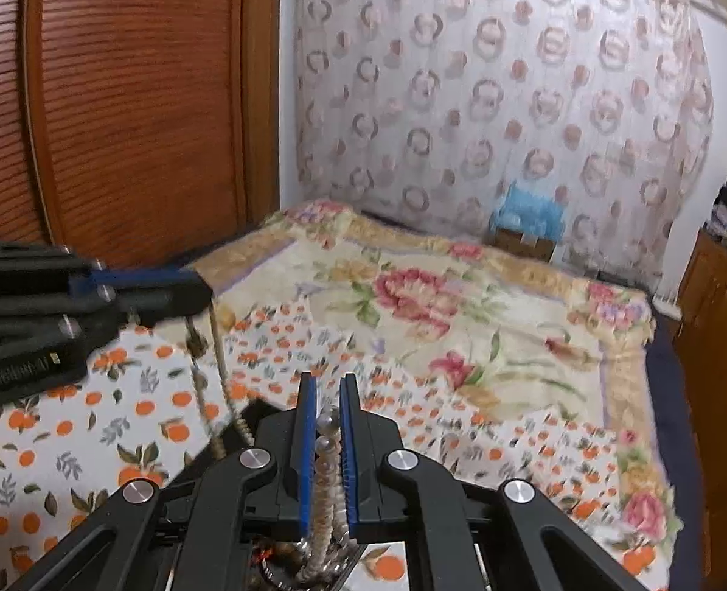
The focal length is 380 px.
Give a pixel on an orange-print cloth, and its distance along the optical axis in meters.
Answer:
(86, 431), 0.276 meters

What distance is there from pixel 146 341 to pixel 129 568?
41.5 centimetres

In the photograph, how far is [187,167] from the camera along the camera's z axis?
39.99 inches

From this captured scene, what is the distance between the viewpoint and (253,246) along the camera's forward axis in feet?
3.734

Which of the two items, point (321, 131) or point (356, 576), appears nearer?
point (356, 576)

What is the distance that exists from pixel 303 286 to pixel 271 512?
98.4cm

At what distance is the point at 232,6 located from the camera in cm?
89.5

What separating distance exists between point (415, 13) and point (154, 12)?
1.365 meters

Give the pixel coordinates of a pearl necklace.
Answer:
(326, 467)

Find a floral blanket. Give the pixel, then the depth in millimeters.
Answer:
(451,309), 1002 millimeters

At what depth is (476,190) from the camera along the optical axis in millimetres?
1871

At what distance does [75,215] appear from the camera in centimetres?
70.2

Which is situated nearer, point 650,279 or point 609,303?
point 609,303

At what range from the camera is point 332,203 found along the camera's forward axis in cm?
146.9

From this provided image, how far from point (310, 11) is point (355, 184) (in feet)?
3.609

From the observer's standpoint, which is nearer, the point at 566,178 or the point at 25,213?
the point at 25,213

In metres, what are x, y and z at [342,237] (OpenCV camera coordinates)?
(-0.072, -0.205, 1.311)

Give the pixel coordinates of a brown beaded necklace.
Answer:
(200, 380)

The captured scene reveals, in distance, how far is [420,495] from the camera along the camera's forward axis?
0.226ft

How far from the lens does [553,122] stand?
1533mm

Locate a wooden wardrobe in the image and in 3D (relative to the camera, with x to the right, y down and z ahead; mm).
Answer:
[86,65], at (-636, -549, 573)

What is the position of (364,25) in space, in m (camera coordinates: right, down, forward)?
(0.039, -1.447, 1.637)
